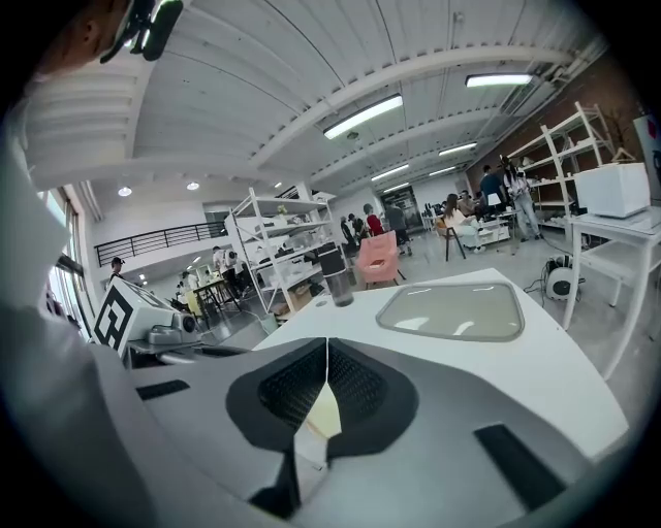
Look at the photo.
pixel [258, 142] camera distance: 211.0 centimetres
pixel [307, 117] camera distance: 174.2 centimetres
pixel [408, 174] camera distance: 498.4 centimetres
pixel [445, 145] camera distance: 368.0 centimetres
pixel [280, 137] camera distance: 202.6 centimetres
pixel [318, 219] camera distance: 396.9 centimetres
